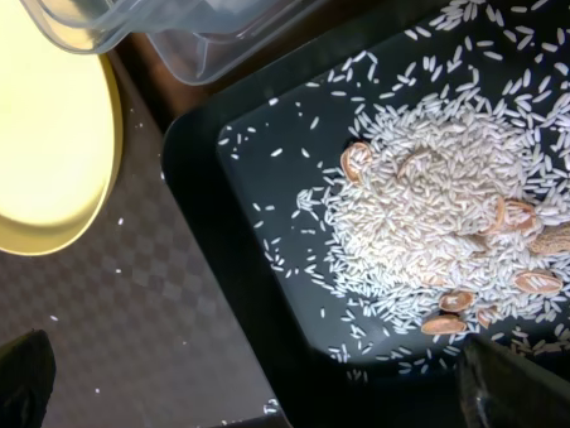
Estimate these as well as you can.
The gripper-frame move from the fingertips to the yellow plate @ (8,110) is 0.161 m left, 0.024 m up and 0.200 m forward.
